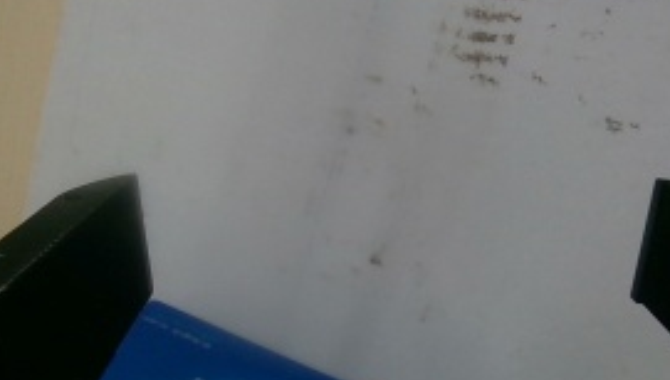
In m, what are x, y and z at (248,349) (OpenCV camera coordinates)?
(-0.053, 0.097, 0.328)

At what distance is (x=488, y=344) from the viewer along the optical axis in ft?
0.976

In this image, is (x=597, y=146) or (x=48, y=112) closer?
(x=597, y=146)

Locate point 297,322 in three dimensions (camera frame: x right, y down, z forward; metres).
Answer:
(-0.022, 0.080, 0.327)

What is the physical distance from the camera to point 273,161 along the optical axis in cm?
32.0

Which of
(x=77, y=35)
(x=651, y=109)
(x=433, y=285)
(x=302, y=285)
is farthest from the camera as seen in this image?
(x=77, y=35)

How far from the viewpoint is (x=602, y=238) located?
0.276 metres

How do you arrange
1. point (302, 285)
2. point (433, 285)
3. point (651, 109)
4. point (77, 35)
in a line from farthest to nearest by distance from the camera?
1. point (77, 35)
2. point (302, 285)
3. point (433, 285)
4. point (651, 109)

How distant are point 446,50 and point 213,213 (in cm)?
16.9

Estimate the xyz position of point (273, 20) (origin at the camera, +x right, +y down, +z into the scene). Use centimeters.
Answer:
(-3.6, -9.8, 31.0)

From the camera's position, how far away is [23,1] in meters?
0.357

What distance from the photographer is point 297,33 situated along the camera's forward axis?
0.307 m

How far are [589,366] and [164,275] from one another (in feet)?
0.843

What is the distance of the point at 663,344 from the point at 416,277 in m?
0.129

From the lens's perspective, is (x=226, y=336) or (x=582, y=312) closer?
(x=582, y=312)

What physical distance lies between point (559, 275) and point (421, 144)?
0.101 m

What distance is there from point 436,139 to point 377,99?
40 mm

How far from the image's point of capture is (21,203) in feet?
1.251

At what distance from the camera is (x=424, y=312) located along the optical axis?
1.001 ft

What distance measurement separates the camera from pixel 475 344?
0.299 meters

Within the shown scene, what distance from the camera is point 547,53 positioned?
10.73 inches

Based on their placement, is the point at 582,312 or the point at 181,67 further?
the point at 181,67

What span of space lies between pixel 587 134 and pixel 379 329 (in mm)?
156
